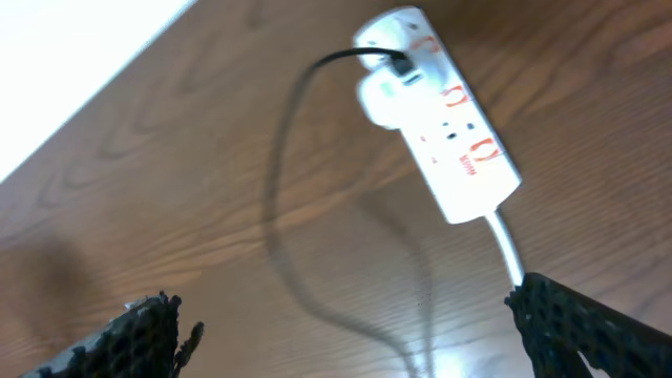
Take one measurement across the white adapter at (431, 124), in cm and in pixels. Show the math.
Real size ≈ 26.2 cm
Edges: (369, 22), (521, 269)
Size in the image = √((521 - 369)² + (269 - 22)²) = 290 px
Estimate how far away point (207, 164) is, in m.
0.446
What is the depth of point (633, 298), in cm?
25.7
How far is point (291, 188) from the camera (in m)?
0.390
